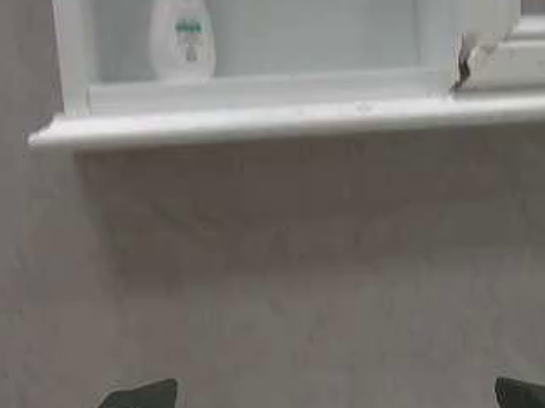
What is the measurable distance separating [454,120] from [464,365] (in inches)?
10.19

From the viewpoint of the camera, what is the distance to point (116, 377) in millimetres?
596

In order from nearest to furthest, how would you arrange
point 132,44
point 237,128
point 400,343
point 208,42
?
point 237,128, point 208,42, point 132,44, point 400,343

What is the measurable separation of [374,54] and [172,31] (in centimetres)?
18.4

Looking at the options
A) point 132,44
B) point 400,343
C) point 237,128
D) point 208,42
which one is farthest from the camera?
point 400,343

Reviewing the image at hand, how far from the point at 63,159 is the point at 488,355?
0.416 m

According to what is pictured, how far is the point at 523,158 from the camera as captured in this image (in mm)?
603

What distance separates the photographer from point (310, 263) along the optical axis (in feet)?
1.960

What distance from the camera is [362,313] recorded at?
60.7 centimetres

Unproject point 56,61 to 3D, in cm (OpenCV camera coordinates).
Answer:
(-17.3, -11.4, 56.0)

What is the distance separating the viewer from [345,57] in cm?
58.5

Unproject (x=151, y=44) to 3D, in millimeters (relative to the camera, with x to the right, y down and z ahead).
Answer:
(-86, -114, 500)

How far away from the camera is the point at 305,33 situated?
58.2 cm

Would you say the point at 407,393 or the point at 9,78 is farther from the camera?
the point at 407,393

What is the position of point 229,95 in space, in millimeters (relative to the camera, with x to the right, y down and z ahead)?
(-29, -74, 476)

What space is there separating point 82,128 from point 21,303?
0.676ft

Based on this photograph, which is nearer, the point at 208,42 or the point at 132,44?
the point at 208,42

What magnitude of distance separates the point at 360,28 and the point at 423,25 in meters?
0.053

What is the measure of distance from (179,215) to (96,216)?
0.069m

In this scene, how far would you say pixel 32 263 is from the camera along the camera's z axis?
57.9 cm

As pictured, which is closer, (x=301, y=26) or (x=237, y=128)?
(x=237, y=128)

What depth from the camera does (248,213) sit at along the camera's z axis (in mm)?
588

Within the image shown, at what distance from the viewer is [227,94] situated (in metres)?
0.476
